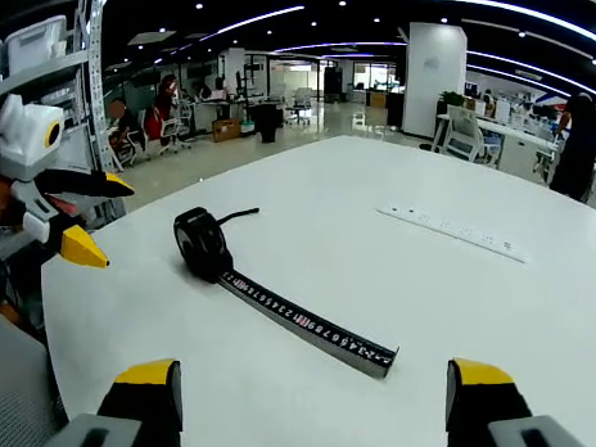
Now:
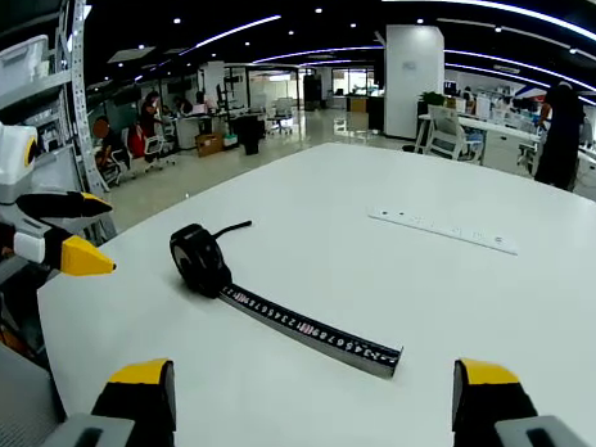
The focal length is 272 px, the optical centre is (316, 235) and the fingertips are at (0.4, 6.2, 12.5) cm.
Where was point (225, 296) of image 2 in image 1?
[225, 281]
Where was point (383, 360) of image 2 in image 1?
[377, 360]
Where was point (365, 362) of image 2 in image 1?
[359, 360]
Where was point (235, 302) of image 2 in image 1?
[234, 288]
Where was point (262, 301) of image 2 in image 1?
[261, 289]
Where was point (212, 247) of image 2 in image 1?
[215, 232]
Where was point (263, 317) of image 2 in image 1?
[261, 306]
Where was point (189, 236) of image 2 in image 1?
[192, 220]
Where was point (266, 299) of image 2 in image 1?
[265, 288]
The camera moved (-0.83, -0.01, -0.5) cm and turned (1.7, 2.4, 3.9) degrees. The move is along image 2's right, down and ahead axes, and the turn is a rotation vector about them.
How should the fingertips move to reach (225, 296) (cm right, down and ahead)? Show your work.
Same point in image 1: (225, 281)
Lens distortion: too large to triangulate
Estimated depth ~ 32.6 cm
Right of the camera ~ -11.6 cm
Down from the camera ~ 7.7 cm
From the fingertips = (right, down, depth) - fingertips = (-11.6, 7.7, 32.6) - (0.4, 6.2, 12.5) = (-12.0, 1.5, 20.1) cm
Would the fingertips close on that exact spot? no
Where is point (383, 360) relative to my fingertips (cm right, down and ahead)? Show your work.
Same point in image 1: (377, 360)
Lens distortion: too large to triangulate
Estimated depth ~ 23.1 cm
Right of the camera ~ 6.2 cm
Down from the camera ~ 11.7 cm
From the fingertips = (right, down, depth) - fingertips = (6.2, 11.7, 23.1) - (0.4, 6.2, 12.5) = (5.8, 5.5, 10.6) cm
Would the fingertips close on that exact spot? no
